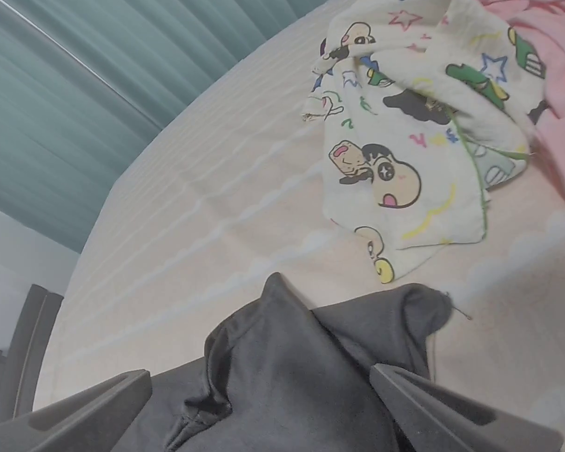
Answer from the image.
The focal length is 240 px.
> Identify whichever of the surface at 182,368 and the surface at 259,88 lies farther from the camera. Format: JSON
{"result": "surface at 259,88"}
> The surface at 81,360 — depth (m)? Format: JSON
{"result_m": 0.326}
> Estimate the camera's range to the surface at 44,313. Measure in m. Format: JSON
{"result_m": 1.333}
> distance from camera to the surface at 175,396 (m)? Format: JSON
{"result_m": 0.164}
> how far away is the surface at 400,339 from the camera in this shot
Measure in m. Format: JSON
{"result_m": 0.094}
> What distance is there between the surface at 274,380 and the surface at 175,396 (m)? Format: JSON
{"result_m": 0.107}
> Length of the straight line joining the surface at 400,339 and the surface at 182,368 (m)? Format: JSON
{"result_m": 0.181}
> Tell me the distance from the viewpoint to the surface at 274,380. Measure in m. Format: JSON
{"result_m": 0.130}
